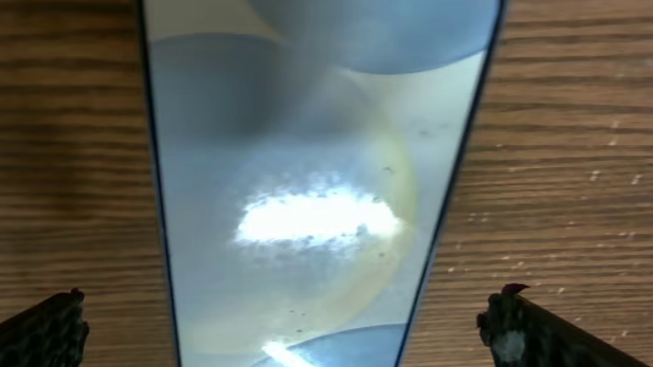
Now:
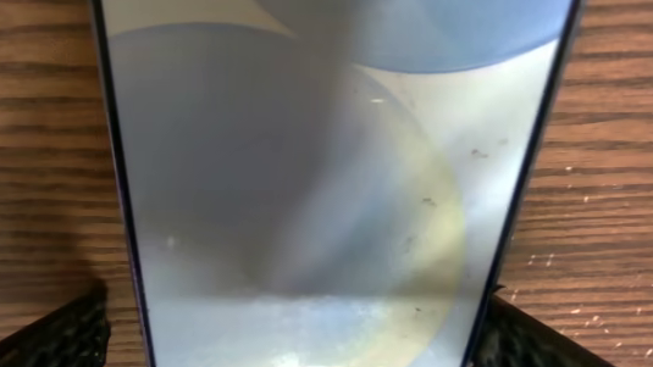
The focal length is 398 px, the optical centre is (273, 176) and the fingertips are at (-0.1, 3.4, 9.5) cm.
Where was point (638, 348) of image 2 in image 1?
[553, 286]
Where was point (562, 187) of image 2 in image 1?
[494, 159]
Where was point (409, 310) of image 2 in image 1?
[375, 255]
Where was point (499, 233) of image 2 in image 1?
[443, 196]
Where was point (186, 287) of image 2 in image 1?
[203, 236]
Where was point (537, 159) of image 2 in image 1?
[472, 139]
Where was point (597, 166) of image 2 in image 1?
[520, 144]
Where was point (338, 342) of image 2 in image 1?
[320, 280]
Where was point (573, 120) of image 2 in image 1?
[501, 108]
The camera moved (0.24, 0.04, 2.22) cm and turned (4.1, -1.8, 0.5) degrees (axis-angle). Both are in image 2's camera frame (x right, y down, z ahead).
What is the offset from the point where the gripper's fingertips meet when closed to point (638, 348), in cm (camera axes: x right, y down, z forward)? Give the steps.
Same point in image 1: (553, 286)
Lens distortion: small
With the camera's turn undone = (553, 286) rotated by (-4.1, 1.8, -0.5) degrees = (580, 318)
Disparity in x = 580 - 638 = -58 px
Pixels from centre = 580 - 273 = 307 px
Depth = (focal length * move right - pixels from centre * move ahead) / disparity = (398 * 0.24 - 307 * 2.22) / (-58) = (95.52 - 681.54) / (-58) = -586.02 / (-58) = 10.1 cm
Right of the camera = (x - centre x) * depth / focal length = (638 - 273) * 10.1 / 398 = 9.3 cm
Down from the camera = (y - centre y) * depth / focal length = (348 - 176) * 10.1 / 398 = 4.4 cm
Offset = (right, down, depth) - fingertips = (9.3, 4.4, 10.1) - (-0.1, 3.4, 9.5) = (9.4, 1.0, 0.6) cm
Between the fingers? no
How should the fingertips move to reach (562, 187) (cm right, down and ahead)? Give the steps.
Same point in image 1: (494, 159)
Lens distortion: small
With the camera's turn undone = (494, 159) rotated by (-4.1, 1.8, -0.5) degrees = (510, 185)
Disparity in x = 510 - 562 = -52 px
Pixels from centre = 510 - 273 = 237 px
Depth = (focal length * move right - pixels from centre * move ahead) / disparity = (398 * 0.24 - 237 * 2.22) / (-52) = (95.52 - 526.14) / (-52) = -430.62 / (-52) = 8.3 cm
Right of the camera = (x - centre x) * depth / focal length = (562 - 273) * 8.3 / 398 = 6.0 cm
Down from the camera = (y - centre y) * depth / focal length = (187 - 176) * 8.3 / 398 = 0.2 cm
Offset = (right, down, depth) - fingertips = (6.0, 0.2, 8.3) - (-0.1, 3.4, 9.5) = (6.1, -3.2, -1.2) cm
Between the fingers? no
